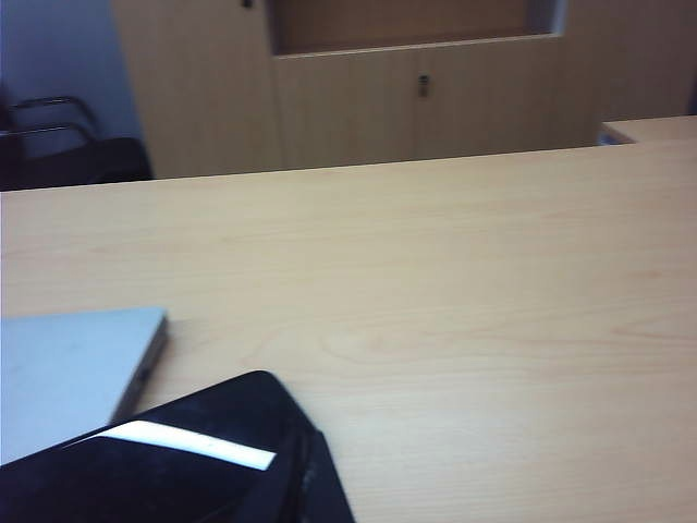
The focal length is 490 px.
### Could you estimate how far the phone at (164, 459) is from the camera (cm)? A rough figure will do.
25 cm

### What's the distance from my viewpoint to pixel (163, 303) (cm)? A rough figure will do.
43 cm

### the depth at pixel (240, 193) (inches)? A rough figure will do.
26 in

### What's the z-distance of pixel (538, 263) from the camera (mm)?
442 mm

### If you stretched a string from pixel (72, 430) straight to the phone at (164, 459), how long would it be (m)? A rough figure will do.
0.07 m

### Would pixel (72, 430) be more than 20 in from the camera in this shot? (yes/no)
no

